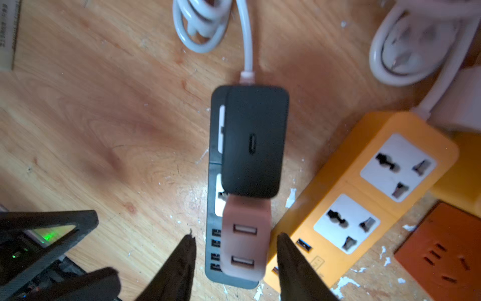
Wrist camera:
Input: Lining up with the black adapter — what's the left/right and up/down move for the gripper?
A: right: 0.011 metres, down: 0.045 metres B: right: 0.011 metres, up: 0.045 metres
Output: B
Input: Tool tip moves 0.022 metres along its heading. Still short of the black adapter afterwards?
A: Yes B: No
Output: A
